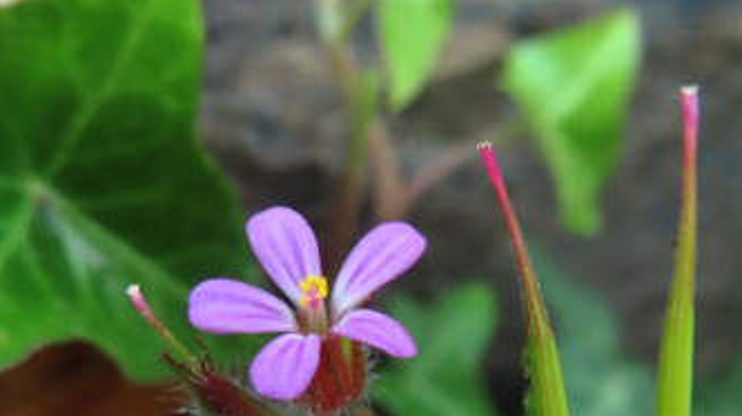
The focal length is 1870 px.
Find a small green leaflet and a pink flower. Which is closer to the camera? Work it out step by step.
Small green leaflet: at (578, 105), depth ≈ 13.6 cm
Pink flower: at (308, 299), depth ≈ 8.1 cm
Depths: 8.1 < 13.6
Answer: pink flower
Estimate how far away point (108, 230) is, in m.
0.106
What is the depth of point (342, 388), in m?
0.083
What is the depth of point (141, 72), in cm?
10.4
